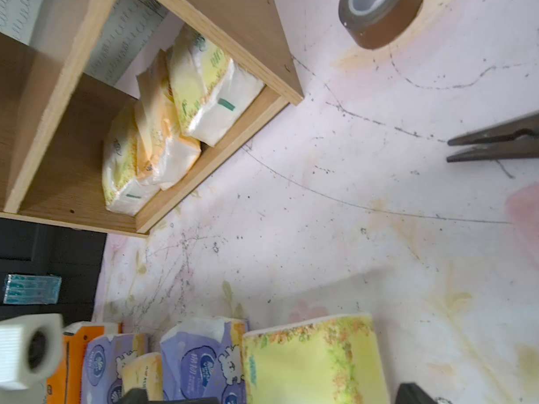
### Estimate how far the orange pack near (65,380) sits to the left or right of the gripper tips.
11.3 inches to the left.

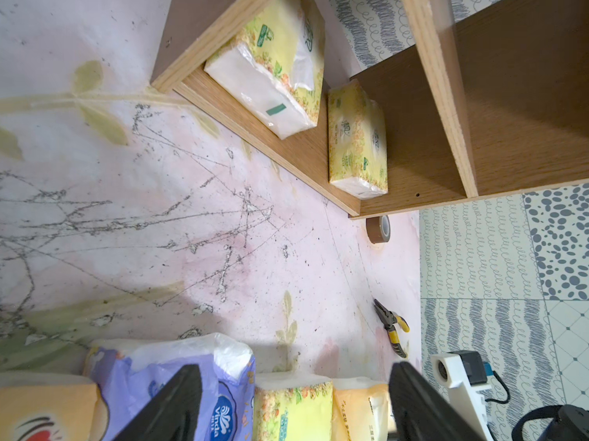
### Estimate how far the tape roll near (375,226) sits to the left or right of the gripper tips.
5.6 inches to the right.

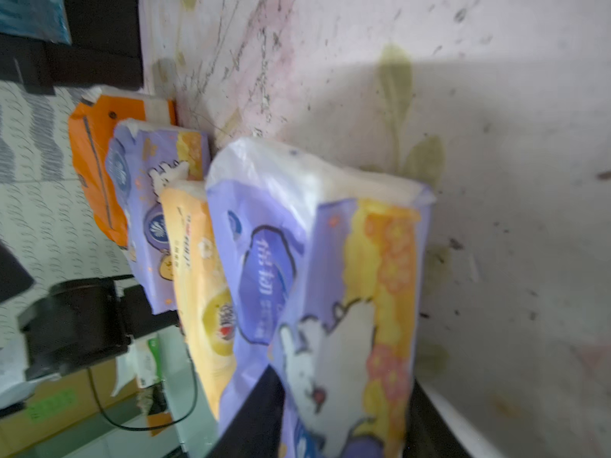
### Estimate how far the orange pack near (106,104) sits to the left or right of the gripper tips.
8.0 inches to the left.

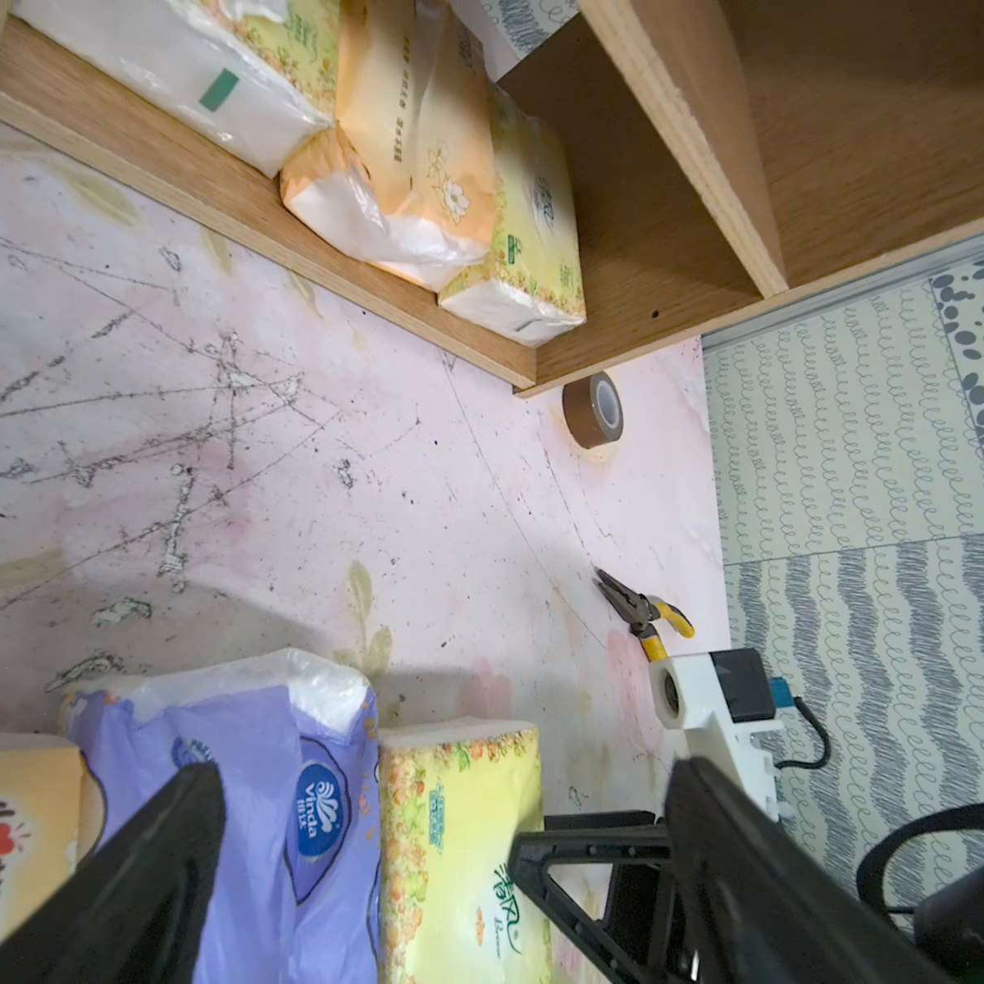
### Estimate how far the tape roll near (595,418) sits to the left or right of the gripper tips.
4.6 inches to the right.

